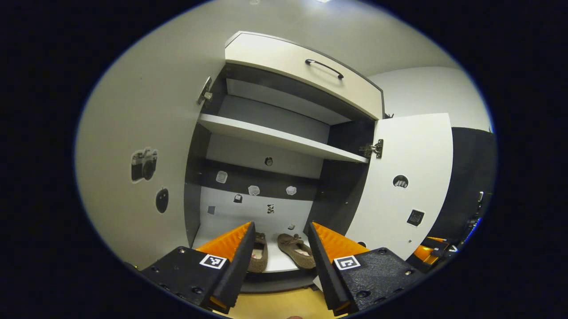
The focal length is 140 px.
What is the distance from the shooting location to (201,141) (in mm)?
329

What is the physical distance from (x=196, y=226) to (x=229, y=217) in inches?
5.67

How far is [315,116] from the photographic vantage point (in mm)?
540

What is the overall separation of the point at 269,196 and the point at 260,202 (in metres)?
0.05

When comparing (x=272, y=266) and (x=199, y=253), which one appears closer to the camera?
(x=199, y=253)

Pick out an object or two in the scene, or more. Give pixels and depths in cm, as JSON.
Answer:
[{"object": "open shoe cabinet", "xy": [275, 137], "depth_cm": 29.5}, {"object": "black handle", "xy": [326, 65], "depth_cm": 28.3}]

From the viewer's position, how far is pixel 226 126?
0.905ft

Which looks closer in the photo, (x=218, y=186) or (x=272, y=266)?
(x=272, y=266)

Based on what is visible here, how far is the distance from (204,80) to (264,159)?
380 mm

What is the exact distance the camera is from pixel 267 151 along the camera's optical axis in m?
0.52

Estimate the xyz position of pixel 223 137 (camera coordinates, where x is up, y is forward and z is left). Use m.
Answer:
(0.091, 0.451, 0.207)

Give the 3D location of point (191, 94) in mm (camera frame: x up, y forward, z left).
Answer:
(110, 152, 134)

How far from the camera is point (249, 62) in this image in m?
0.24

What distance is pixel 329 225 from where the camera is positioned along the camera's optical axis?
47.4cm

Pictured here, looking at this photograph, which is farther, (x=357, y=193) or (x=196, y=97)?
(x=357, y=193)

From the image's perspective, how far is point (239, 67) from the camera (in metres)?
0.25

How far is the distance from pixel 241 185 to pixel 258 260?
0.999 ft

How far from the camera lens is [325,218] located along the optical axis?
1.676 ft
